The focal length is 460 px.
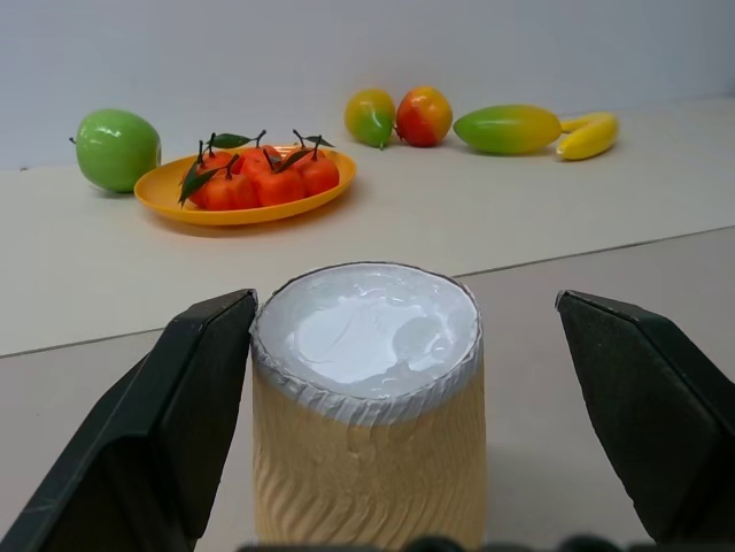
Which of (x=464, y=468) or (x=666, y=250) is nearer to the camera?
(x=464, y=468)

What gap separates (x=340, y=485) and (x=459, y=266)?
0.22 meters

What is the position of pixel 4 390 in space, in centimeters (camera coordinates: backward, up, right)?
(-20.1, -5.2, -16.4)

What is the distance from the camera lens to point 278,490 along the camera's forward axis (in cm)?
9.6

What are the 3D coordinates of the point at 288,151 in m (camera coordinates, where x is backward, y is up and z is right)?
(-0.449, 0.124, -0.078)

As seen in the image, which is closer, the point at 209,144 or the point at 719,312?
the point at 719,312

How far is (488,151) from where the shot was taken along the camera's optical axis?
0.51 meters

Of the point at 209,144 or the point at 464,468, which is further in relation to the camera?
the point at 209,144

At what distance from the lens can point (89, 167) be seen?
0.40 meters

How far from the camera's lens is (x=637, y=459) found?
7.3 cm

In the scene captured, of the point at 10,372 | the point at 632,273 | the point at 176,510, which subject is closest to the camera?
the point at 176,510

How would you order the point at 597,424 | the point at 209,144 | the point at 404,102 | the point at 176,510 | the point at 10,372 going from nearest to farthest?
the point at 176,510 < the point at 597,424 < the point at 10,372 < the point at 209,144 < the point at 404,102

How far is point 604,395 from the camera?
0.271 feet

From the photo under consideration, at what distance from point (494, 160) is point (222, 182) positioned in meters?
0.30

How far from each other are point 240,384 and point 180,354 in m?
0.03

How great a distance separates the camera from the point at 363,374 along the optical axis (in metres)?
0.08

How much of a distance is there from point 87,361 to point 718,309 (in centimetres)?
32.0

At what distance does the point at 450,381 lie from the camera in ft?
0.27

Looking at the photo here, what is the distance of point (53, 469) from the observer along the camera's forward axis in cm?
5.6

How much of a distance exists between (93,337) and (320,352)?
19.7 centimetres

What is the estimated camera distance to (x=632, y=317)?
77 millimetres

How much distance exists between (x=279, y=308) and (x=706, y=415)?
0.08m

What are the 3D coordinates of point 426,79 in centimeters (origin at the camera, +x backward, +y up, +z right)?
(-60.6, 26.4, 7.9)
